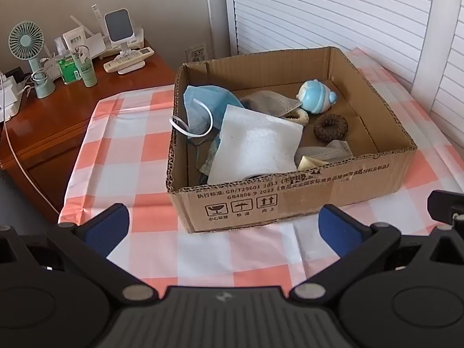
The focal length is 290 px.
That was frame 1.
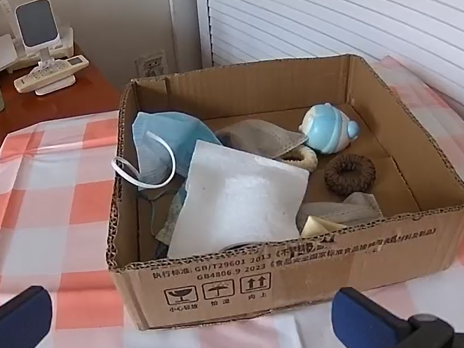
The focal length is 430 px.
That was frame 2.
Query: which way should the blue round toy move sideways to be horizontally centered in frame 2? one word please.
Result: left
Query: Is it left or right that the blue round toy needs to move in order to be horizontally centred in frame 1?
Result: left
